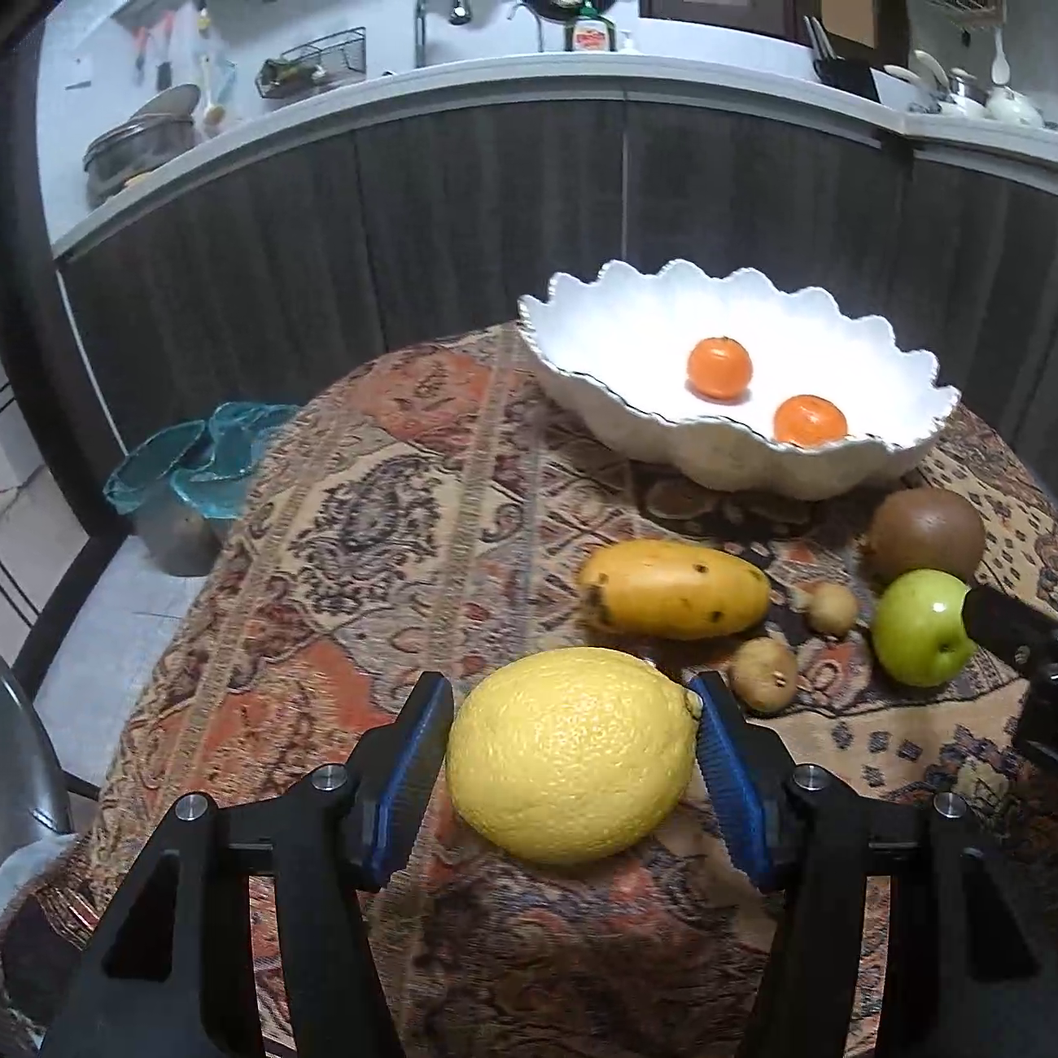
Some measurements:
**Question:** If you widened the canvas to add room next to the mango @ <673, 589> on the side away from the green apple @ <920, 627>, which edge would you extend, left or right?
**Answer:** Left

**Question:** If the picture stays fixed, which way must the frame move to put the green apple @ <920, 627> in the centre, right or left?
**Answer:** Right

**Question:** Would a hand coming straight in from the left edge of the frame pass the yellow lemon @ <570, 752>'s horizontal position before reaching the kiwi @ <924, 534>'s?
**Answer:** Yes

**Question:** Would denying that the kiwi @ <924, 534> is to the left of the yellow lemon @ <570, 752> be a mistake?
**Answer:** No

